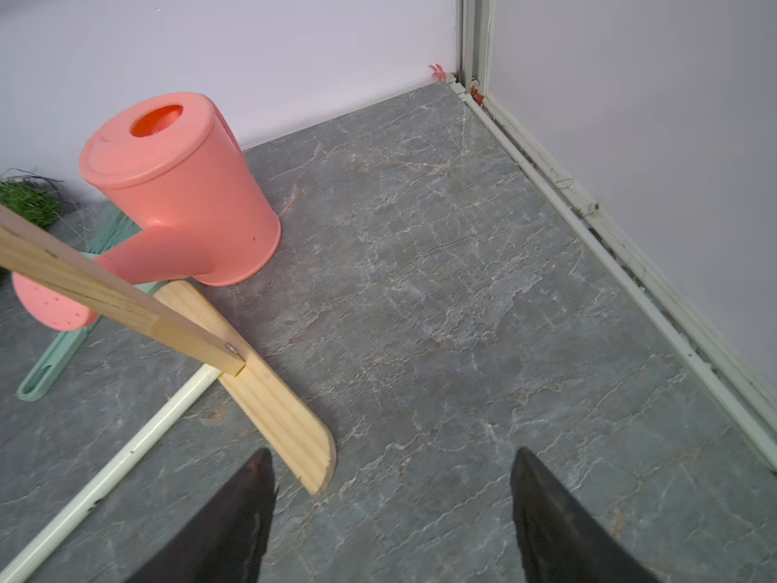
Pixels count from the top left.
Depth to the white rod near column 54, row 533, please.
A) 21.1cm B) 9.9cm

A

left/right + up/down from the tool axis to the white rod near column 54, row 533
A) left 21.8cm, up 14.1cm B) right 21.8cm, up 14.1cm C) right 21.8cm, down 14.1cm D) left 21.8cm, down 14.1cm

D

